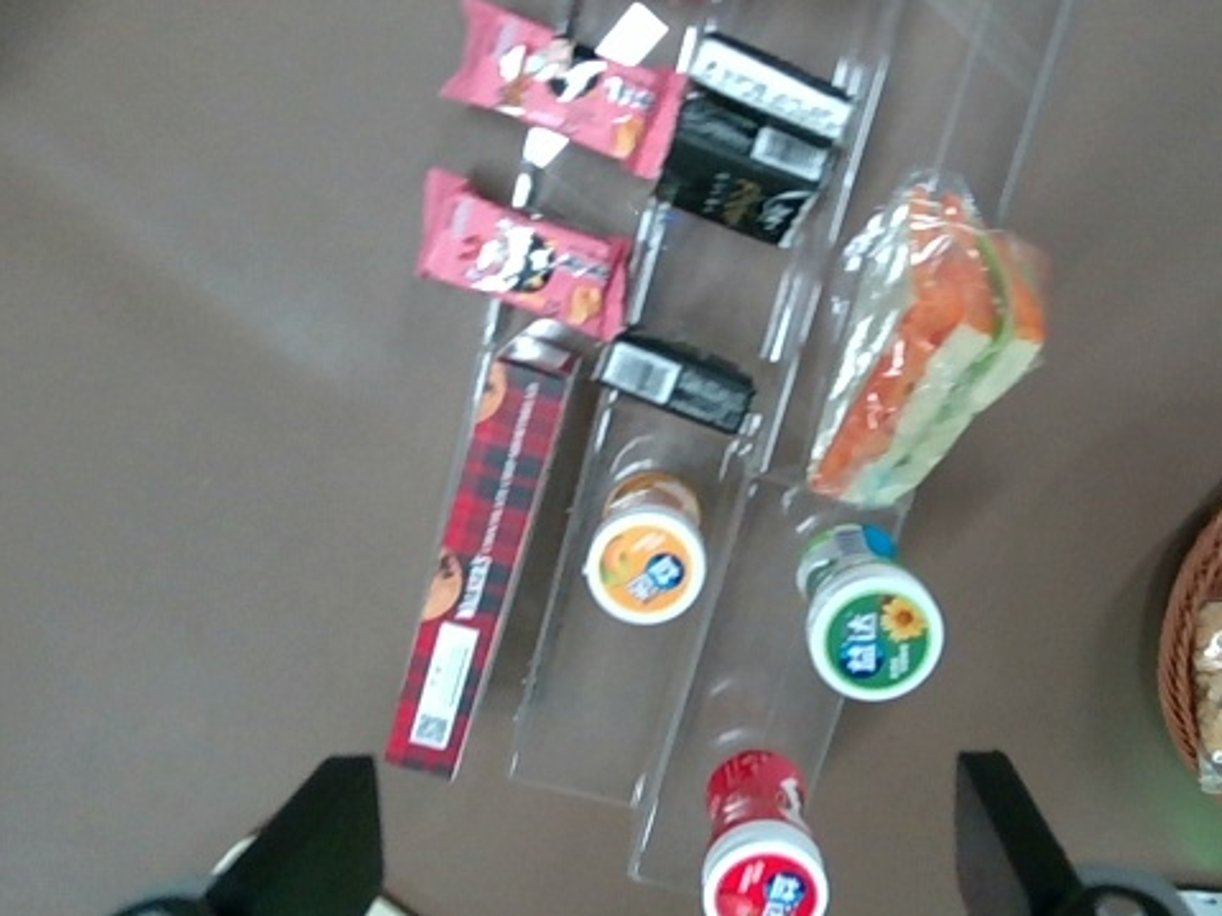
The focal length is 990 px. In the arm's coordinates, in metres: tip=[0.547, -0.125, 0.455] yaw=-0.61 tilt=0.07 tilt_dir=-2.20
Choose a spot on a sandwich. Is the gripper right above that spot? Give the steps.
Sandwich: at (927, 345)
Going straight down, the gripper lands at: (721, 401)
Error right in the picture ≈ 0.081 m
Error up in the picture ≈ 0.036 m
Picture right, in the arm's axes = (cos(yaw), sin(yaw)) = (cos(-0.61), sin(-0.61)) = (0.820, -0.573)
Picture up, in the arm's axes = (-sin(yaw), cos(yaw)) = (0.573, 0.820)
Move = error right · picture right + error up · picture up = 0.081 · (0.820, -0.573) + 0.036 · (0.573, 0.820) = (0.087, -0.017) m
New position = tip + move = (0.547, -0.125) + (0.087, -0.017) = (0.634, -0.142) m
Length of the move = √(0.087² + (-0.017)²) = 0.089 m
Lined up (within 0.02 m)? 0.089 ≥ 0.02, so no
